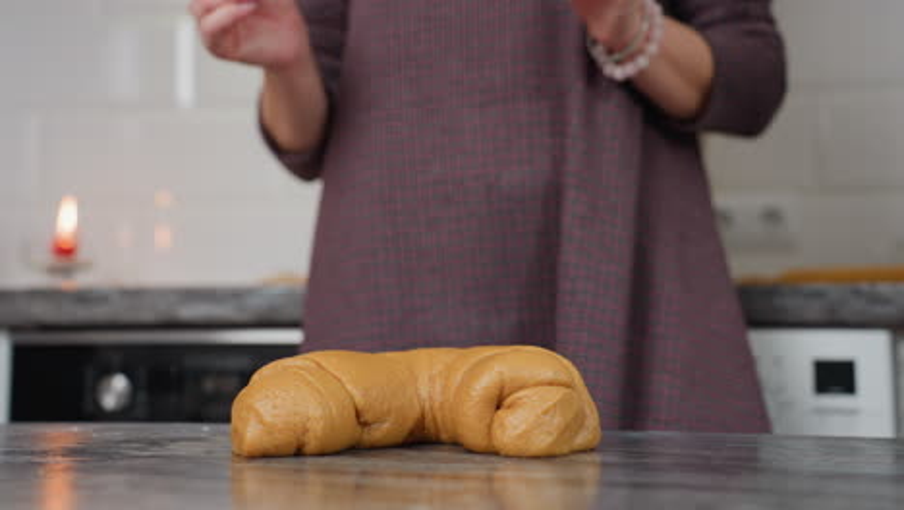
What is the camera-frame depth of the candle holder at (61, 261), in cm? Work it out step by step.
Opposite edges: (25, 261), (93, 262)
Real span parallel to the image plane ≈ 11.1 cm
Apparent span = √((93 - 25)² + (262 - 261)²) = 68 px
Focal length ≈ 1010 px
Distance from the camera = focal length × real span / apparent span = 1010 × 11.1 / 68 = 164.9 cm
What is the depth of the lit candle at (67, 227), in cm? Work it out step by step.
Opposite edges: (67, 195), (64, 259)
Real span parallel to the image plane ≈ 10.1 cm
Apparent span = √((67 - 64)² + (259 - 195)²) = 64 px
Distance from the camera = focal length × real span / apparent span = 1010 × 10.1 / 64 = 159.4 cm
